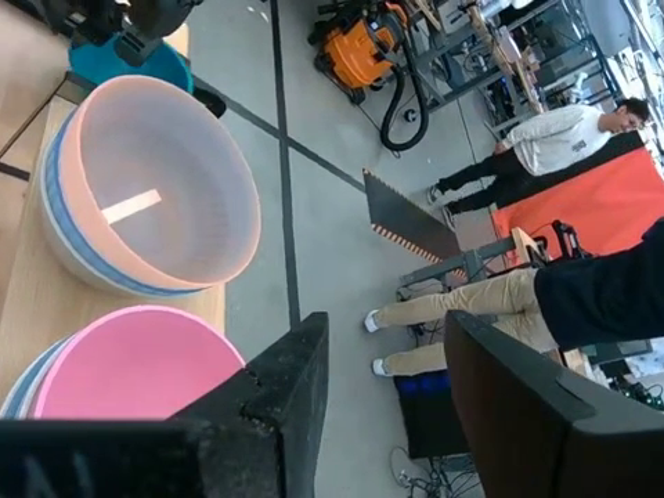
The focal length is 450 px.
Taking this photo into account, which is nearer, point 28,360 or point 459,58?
point 28,360

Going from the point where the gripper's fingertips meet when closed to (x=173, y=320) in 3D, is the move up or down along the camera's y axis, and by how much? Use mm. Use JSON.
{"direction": "down", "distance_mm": 29}

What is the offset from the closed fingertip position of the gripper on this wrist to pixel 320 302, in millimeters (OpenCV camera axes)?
(-70, 247, 2129)

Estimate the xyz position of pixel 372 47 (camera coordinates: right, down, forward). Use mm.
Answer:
(286, -1399, 3095)

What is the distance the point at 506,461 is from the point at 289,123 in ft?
8.78

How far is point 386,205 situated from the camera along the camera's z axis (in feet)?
10.54

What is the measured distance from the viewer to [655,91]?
4.65 meters

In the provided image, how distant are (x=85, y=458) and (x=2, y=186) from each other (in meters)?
0.58

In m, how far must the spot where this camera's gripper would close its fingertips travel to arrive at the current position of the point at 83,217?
0.26

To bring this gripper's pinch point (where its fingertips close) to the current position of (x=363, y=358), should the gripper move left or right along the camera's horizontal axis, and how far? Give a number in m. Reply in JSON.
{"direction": "right", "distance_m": 0.152}

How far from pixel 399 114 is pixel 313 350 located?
3.84m

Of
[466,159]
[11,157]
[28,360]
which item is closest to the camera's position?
[28,360]

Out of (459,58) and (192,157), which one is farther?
(459,58)

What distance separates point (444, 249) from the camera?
3773 millimetres

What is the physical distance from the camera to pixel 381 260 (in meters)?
2.87

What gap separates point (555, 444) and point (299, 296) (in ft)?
6.86

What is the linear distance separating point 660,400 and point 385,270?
1.74 m

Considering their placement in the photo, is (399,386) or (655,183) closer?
(399,386)

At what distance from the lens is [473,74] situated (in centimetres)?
430.2

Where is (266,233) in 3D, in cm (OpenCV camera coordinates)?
(-30.8, -7.5, 212.2)

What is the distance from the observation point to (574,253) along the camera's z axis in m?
2.62

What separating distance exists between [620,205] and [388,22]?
3.06m

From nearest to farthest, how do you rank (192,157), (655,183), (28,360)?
(28,360)
(192,157)
(655,183)

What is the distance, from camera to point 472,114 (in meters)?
6.20

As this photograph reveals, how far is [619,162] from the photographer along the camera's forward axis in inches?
178.72

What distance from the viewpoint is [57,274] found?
36.3 cm

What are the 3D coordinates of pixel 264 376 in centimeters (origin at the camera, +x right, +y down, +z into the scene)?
(-1.0, 2.0, 7.0)
